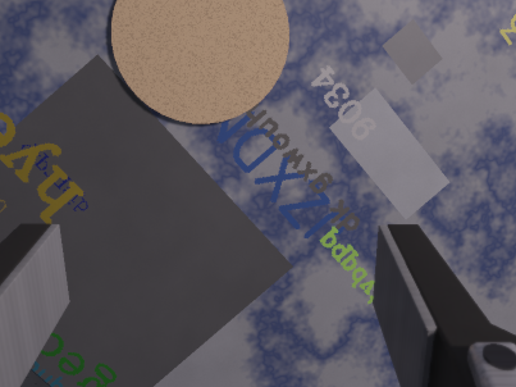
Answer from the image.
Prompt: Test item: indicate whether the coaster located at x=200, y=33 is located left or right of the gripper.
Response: Left.

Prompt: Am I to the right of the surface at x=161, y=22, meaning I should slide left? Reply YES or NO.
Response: YES.

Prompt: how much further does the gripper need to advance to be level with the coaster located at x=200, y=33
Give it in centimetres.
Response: 16 cm.

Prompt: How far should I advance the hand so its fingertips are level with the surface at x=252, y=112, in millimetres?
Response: 162 mm.

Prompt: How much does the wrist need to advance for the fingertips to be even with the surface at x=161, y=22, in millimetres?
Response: 158 mm.

